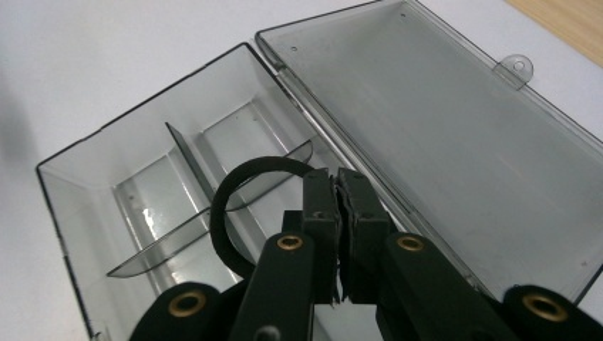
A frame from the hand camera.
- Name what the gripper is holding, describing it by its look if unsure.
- a black ring or loop
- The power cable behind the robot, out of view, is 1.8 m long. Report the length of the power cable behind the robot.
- 1.8 m
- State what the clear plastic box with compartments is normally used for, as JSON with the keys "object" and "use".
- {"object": "clear plastic compartment box", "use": "storing and sorting small items"}
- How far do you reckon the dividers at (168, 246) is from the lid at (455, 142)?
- My estimate is 6.6 inches.
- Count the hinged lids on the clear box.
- one
